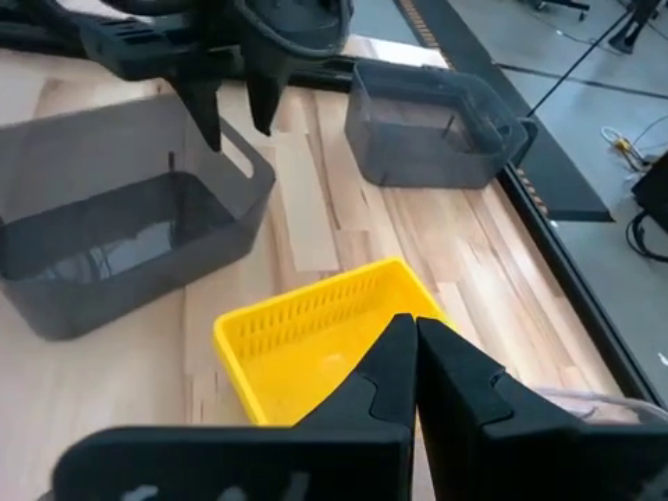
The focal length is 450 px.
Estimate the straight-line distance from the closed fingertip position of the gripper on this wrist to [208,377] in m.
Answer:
0.261

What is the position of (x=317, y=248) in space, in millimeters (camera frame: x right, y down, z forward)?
(-14, -2, 439)

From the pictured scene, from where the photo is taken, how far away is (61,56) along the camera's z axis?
53.5 centimetres

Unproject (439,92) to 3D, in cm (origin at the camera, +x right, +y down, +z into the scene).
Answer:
(15.7, -23.4, 65.9)

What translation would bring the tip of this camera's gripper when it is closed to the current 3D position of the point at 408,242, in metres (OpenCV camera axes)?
(0.059, -0.027, 0.365)

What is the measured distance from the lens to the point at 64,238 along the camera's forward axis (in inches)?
15.04

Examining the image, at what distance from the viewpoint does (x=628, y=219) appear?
7.170 feet

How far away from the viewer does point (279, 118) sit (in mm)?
566

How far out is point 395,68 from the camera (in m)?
0.601

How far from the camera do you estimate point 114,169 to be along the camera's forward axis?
416 mm

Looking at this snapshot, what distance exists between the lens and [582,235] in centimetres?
200.9

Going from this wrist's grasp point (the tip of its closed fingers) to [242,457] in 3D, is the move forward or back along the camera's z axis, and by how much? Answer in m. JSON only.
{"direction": "back", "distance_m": 0.072}

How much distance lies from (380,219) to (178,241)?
0.204m

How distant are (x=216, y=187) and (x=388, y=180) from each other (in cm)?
19.1

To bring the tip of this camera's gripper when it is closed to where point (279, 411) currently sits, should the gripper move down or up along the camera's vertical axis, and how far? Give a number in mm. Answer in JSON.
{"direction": "down", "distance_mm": 94}

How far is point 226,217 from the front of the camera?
43.8 centimetres

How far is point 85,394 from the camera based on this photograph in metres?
0.308

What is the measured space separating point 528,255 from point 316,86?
36.4cm

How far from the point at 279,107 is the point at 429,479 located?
45.6 cm

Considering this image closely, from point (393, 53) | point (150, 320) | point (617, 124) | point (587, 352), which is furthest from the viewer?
point (617, 124)

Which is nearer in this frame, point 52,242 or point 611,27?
point 52,242

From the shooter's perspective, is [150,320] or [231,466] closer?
[231,466]

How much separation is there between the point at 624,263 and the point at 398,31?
207.6 centimetres

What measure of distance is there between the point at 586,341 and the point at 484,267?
0.127 meters

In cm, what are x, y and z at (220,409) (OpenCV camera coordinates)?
(-7.7, 11.0, 32.0)

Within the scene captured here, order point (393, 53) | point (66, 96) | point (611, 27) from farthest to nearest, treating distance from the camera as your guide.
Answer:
point (611, 27) > point (393, 53) > point (66, 96)

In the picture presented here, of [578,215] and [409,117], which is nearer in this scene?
[409,117]
